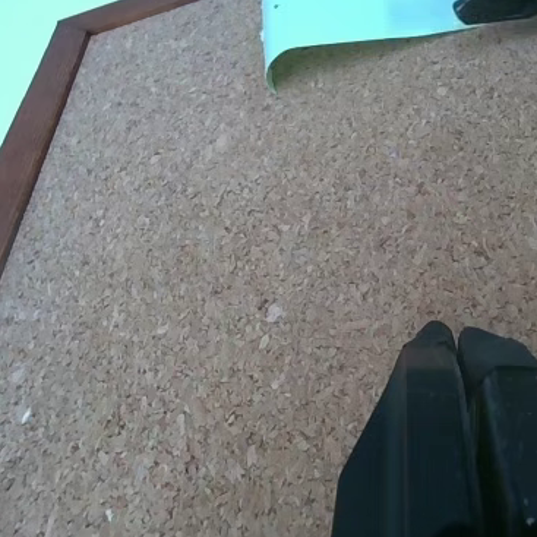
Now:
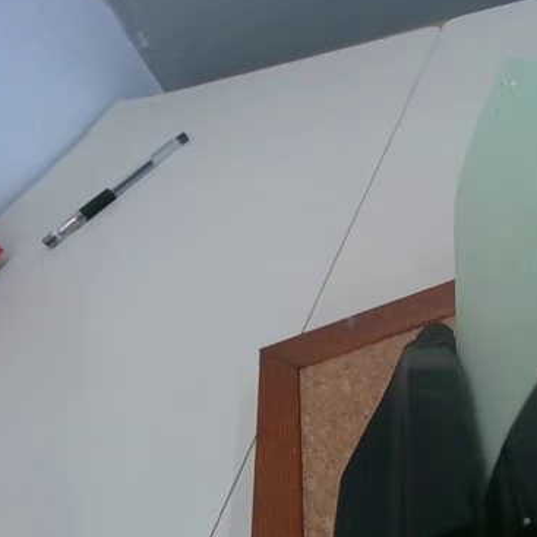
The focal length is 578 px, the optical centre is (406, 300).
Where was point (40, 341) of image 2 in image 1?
out of view
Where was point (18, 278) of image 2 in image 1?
out of view
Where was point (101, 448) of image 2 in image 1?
out of view
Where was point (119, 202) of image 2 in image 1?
out of view
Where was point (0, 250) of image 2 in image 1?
out of view
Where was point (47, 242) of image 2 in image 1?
out of view
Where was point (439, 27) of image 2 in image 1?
out of view
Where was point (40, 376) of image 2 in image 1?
out of view
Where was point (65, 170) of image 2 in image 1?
out of view
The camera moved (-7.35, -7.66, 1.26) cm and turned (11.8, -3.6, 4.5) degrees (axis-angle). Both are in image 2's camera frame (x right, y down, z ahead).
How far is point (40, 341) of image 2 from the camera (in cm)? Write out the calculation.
Match in image 1: out of view, so can't triangulate
Depth ≈ 34.8 cm
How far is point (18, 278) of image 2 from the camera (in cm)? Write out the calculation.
Match in image 1: out of view, so can't triangulate
Depth ≈ 42.4 cm
